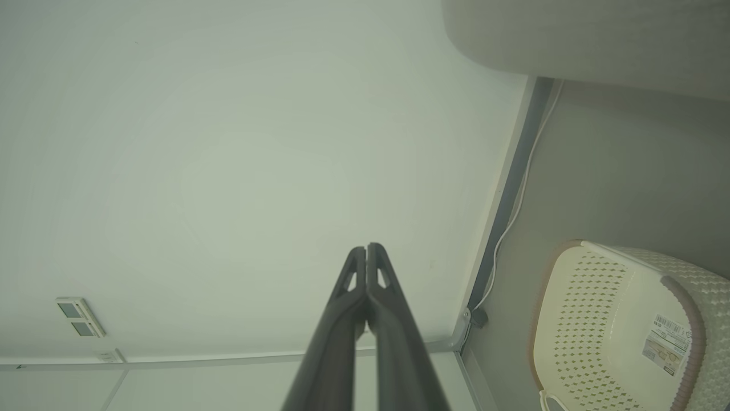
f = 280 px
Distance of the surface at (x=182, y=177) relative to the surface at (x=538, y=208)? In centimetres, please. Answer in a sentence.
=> The distance is about 90.7 cm.
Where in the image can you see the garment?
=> No garment in view, so I can't say.
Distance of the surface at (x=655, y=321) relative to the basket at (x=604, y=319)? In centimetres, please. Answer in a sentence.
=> The distance is about 8.0 cm.
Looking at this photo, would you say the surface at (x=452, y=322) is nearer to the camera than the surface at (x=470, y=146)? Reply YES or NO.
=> NO.
